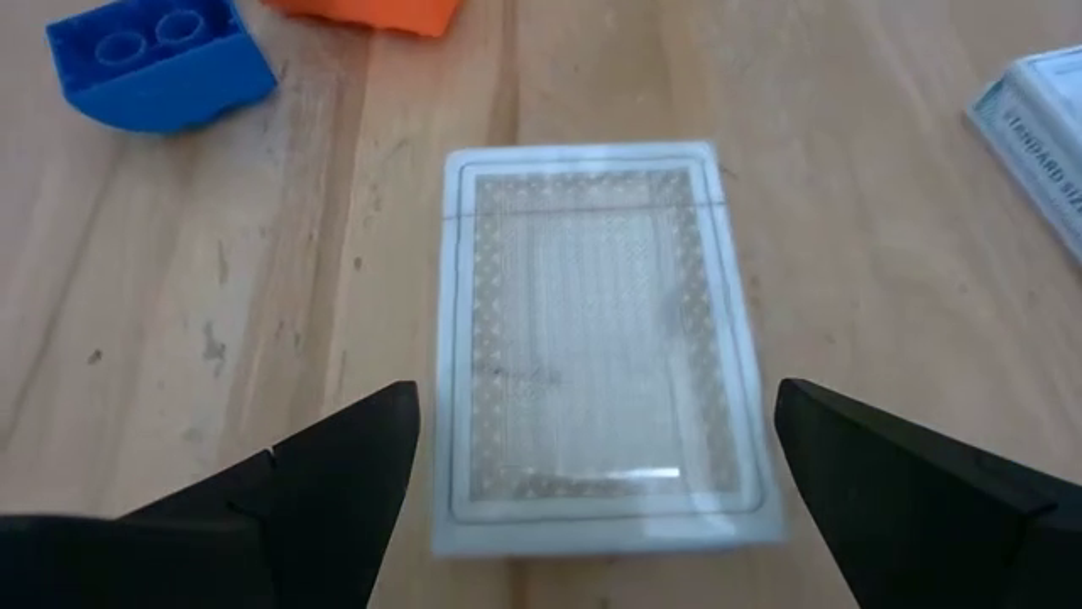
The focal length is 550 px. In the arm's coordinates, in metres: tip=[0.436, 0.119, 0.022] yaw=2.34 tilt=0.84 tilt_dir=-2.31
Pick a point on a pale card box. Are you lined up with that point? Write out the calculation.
Pale card box: pixel (590, 345)
Spot straight below the gripper: (596, 399)
Gap right in the picture ≈ 0.000 m
Gap up in the picture ≈ 0.011 m
Picture right, in the arm's axes = (cos(yaw), sin(yaw)) = (cos(2.34), sin(2.34)) = (-0.696, 0.718)
Picture up, in the arm's axes = (-sin(yaw), cos(yaw)) = (-0.718, -0.696)
Move = gap right × picture right + gap up × picture up = 0.000 × (-0.696, 0.718) + 0.011 × (-0.718, -0.696) = (-0.008, -0.008) m
Target = tip + move = (0.436, 0.119) + (-0.008, -0.008) = (0.428, 0.111) m
Length of the move = √((-0.008)² + (-0.008)²) = 0.011 m
Lined up (within 0.02 m)? 0.011 < 0.02, so yes
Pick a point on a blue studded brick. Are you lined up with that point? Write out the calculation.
Blue studded brick: pixel (159, 68)
Spot straight below the gripper: (596, 399)
Gap right in the picture ≈ -0.110 m
Gap up in the picture ≈ 0.086 m
Picture right, in the arm's axes = (cos(yaw), sin(yaw)) = (cos(2.34), sin(2.34)) = (-0.696, 0.718)
Picture up, in the arm's axes = (-sin(yaw), cos(yaw)) = (-0.718, -0.696)
Move = gap right × picture right + gap up × picture up = -0.110 × (-0.696, 0.718) + 0.086 × (-0.718, -0.696) = (0.015, -0.139) m
Target = tip + move = (0.436, 0.119) + (0.015, -0.139) = (0.451, -0.020) m
Length of the move = √(0.015² + (-0.139)²) = 0.140 m
Lined up (within 0.02 m)? 0.140 ≥ 0.02, so no
